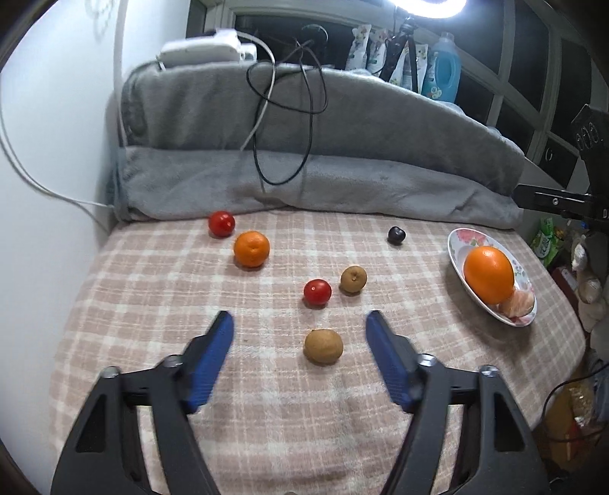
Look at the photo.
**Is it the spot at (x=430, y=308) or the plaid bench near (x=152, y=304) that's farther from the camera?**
the spot at (x=430, y=308)

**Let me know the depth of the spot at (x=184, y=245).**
about 24.8 cm

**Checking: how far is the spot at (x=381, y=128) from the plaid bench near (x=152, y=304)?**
about 37.2 cm

